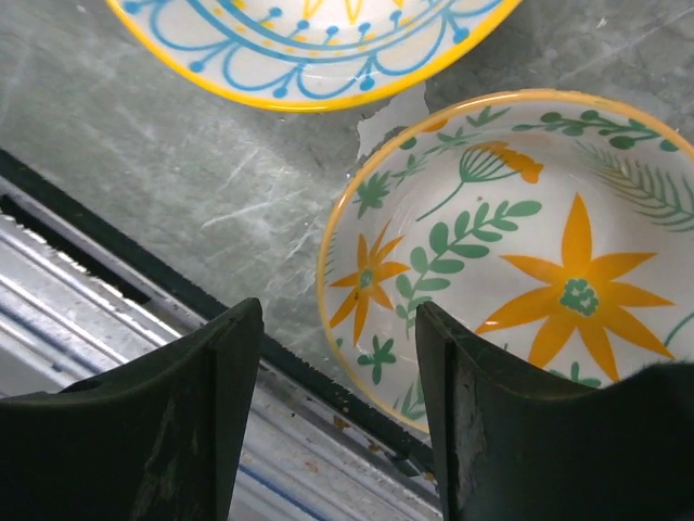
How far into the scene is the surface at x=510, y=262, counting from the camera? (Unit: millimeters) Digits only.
173
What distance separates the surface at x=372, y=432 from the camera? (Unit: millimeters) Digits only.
248
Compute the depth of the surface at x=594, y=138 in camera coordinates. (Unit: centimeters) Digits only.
11.8
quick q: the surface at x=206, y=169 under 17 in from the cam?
Yes.
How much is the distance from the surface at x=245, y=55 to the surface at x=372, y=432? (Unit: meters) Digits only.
0.210
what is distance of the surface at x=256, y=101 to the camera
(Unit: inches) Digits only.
4.1
